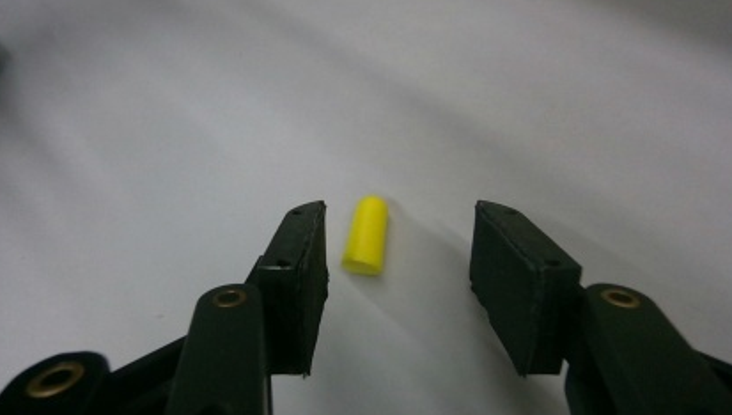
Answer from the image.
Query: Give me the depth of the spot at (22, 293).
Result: 14.1 centimeters
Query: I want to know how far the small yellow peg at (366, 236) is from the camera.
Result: 11.7 centimeters
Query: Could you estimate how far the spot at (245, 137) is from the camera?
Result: 15.4 centimeters
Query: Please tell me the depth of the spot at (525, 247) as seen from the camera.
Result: 7.3 centimeters
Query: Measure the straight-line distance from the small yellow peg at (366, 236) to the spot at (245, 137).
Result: 7.1 centimeters
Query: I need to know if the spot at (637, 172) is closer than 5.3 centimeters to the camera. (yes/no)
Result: No
